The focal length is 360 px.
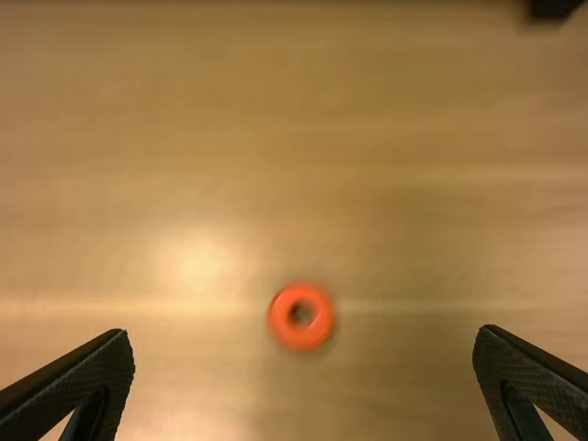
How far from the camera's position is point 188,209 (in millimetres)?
281

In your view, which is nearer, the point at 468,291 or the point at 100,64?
the point at 468,291

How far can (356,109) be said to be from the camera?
32.8 centimetres

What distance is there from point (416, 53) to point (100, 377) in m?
0.390

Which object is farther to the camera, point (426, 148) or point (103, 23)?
point (103, 23)

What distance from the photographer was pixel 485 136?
1.041ft

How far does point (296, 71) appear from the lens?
13.77 inches

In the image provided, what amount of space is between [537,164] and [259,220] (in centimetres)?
24.1

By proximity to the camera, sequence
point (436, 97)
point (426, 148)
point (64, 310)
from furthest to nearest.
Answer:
point (436, 97)
point (426, 148)
point (64, 310)

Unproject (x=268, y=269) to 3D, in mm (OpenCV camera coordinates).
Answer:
(-20, 37, 260)

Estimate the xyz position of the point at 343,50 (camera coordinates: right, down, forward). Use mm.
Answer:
(47, -171, 364)

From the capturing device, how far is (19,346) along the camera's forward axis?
9.18 inches

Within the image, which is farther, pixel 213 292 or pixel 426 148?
pixel 426 148

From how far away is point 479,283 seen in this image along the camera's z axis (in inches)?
10.13

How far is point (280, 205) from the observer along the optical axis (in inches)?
11.16

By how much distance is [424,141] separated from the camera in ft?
1.028

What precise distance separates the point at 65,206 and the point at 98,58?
0.168m

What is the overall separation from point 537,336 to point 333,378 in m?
0.141

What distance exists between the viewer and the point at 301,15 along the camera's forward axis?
1.273 ft

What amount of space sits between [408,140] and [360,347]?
0.594ft

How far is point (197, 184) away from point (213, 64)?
13.8 cm

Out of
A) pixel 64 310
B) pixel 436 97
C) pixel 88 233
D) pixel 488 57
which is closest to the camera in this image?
pixel 64 310

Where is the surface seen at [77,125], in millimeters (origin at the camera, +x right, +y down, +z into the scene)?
(-195, -83, 316)
